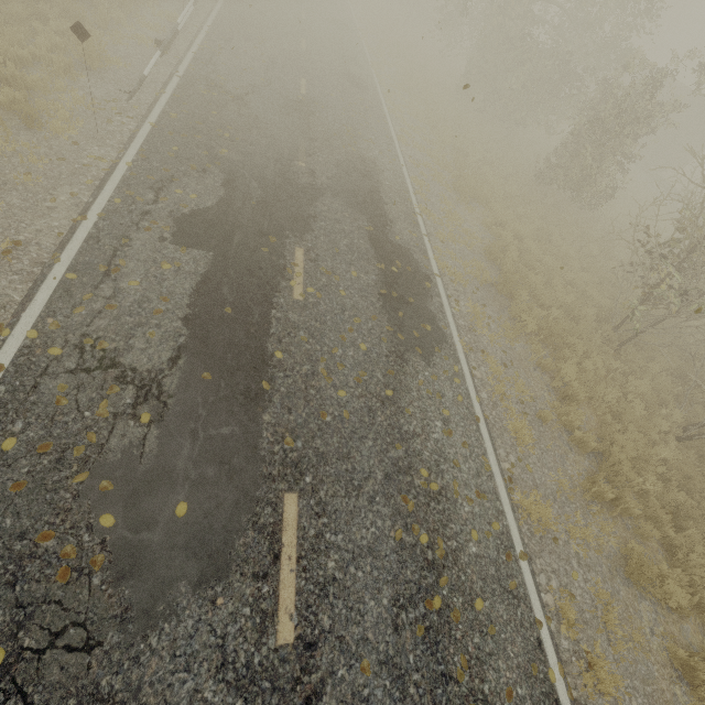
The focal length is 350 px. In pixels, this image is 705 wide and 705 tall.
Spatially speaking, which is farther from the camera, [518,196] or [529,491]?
[518,196]

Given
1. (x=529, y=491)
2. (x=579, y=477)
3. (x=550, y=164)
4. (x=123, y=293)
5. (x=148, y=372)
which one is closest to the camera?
(x=148, y=372)

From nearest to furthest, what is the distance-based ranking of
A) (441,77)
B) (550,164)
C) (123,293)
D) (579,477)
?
(123,293)
(579,477)
(550,164)
(441,77)

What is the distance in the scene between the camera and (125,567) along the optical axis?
3.60 m

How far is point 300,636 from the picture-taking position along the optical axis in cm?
377

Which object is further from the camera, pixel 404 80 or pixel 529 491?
pixel 404 80

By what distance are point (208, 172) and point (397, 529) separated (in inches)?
320

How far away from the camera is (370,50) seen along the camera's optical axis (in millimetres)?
20344

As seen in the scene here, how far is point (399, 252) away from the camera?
8891 millimetres

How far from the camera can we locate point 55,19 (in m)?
9.55

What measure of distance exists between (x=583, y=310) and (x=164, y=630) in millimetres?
11824

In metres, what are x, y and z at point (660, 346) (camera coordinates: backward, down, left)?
(-9.45, -0.16, -8.25)

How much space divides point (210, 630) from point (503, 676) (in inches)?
140

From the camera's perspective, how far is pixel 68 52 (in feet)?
29.8

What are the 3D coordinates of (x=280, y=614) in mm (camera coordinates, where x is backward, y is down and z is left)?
(-3812, 2830, 780)

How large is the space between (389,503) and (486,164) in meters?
15.8

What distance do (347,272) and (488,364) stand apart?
3782 millimetres

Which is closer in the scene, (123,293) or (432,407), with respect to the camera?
(123,293)

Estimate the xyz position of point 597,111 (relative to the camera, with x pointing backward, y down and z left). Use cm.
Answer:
(-1396, -953, -971)

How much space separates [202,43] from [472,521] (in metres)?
16.3

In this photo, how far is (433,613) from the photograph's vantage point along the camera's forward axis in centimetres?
440

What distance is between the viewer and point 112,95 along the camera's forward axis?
28.6ft

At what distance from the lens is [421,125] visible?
16094 mm
